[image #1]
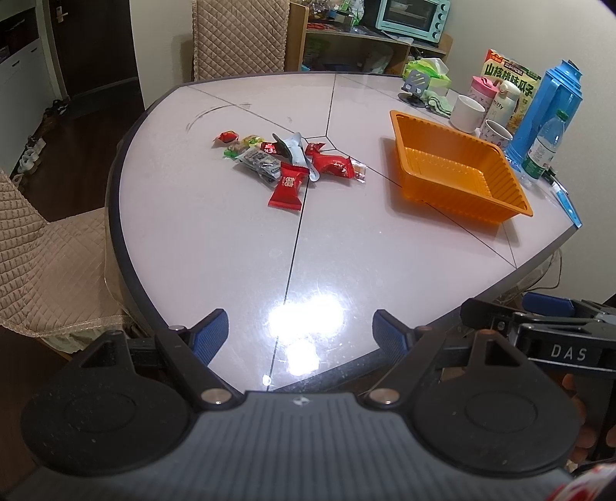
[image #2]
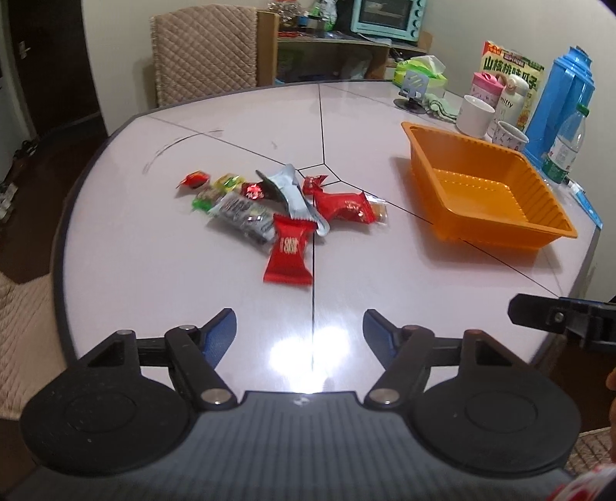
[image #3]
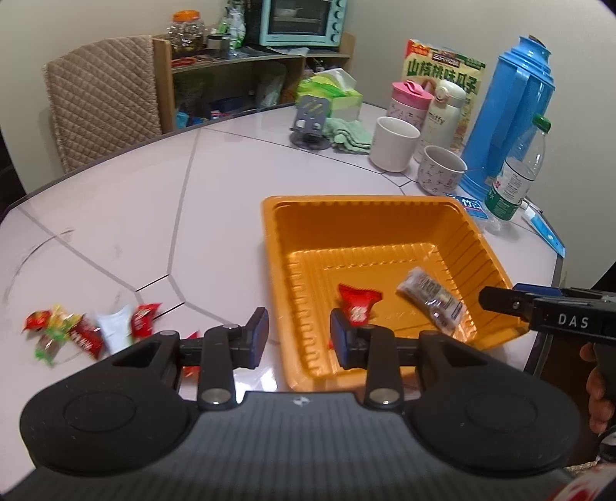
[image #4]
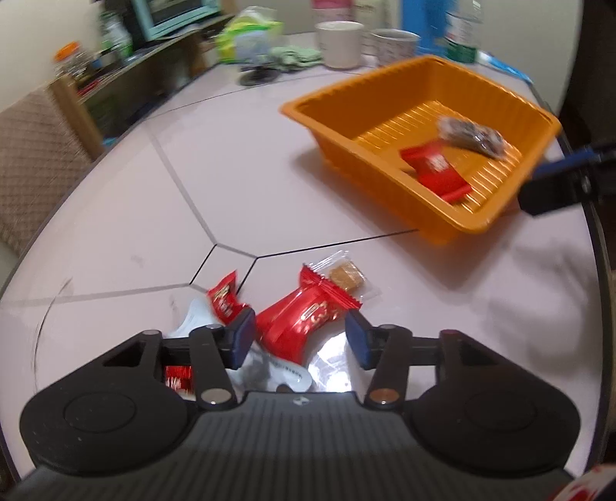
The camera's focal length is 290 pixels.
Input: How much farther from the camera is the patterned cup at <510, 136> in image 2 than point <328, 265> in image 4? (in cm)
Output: 24.5
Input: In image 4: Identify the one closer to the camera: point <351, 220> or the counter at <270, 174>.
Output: point <351, 220>
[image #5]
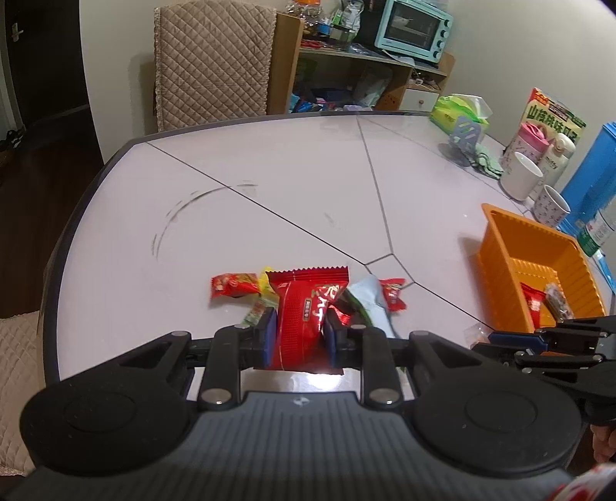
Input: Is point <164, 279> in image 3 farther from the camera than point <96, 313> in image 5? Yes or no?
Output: Yes
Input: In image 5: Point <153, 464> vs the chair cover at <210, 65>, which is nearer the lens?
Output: point <153, 464>
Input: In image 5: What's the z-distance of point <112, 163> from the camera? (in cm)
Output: 36.6
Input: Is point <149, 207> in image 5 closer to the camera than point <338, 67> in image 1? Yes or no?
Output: Yes
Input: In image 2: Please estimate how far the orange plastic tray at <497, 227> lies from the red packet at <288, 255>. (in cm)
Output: 26.4
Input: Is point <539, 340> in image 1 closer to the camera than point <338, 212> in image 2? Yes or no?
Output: Yes
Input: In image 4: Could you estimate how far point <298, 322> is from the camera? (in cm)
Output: 17.7
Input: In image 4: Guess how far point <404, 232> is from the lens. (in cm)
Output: 24.0
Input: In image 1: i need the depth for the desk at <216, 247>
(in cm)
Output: 36.2
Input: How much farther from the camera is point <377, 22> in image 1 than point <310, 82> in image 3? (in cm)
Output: 46.6
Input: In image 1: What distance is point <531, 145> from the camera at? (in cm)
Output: 55.9
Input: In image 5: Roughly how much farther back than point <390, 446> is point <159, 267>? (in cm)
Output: 23.1
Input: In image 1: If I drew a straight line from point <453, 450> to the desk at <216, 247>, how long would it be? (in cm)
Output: 35.4
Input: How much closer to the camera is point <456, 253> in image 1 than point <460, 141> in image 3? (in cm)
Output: 22.0
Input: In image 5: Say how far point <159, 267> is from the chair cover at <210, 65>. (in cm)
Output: 89.2
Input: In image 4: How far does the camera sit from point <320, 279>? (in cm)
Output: 19.9
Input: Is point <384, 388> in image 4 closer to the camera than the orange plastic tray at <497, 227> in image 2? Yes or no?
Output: Yes
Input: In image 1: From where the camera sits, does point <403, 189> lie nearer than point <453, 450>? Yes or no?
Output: No
